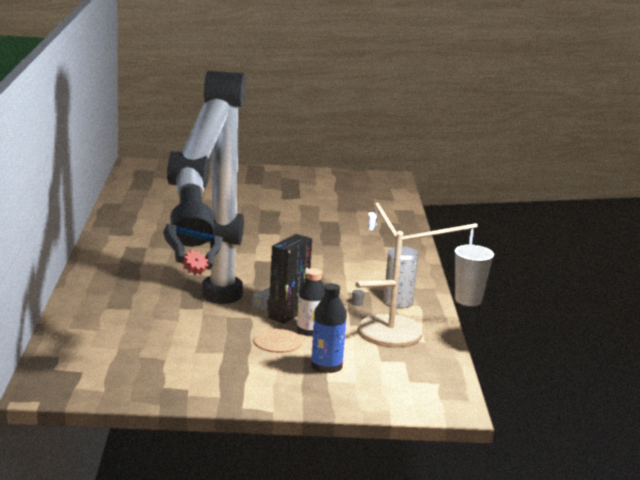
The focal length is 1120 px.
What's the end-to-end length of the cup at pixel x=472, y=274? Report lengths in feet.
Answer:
0.4ft
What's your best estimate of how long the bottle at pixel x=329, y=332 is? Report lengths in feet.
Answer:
0.6ft
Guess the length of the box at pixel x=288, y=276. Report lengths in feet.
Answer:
0.6ft
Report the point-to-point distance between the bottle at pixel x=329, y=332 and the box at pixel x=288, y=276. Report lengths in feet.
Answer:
0.7ft
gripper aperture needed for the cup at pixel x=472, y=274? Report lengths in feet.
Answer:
0.2ft
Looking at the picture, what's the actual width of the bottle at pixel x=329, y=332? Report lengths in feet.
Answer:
0.2ft
